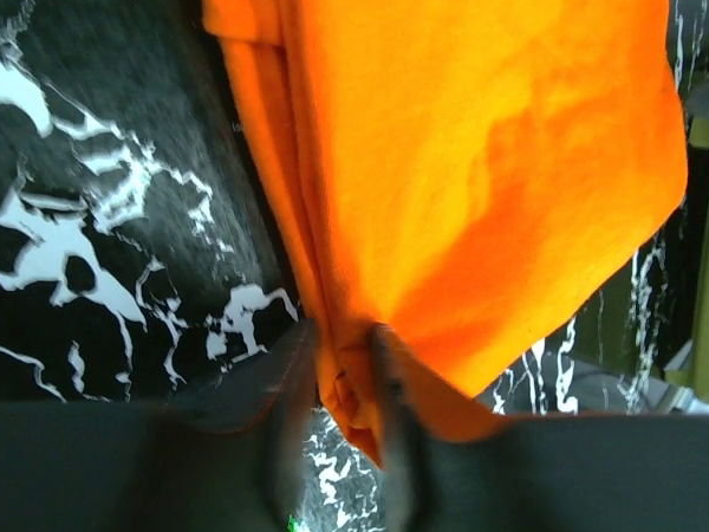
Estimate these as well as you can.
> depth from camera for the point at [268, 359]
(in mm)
Looks like 106 mm.
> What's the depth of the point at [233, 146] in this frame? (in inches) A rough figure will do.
The point at [233, 146] sits about 5 in away.
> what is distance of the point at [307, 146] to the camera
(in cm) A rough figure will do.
That's 13 cm.
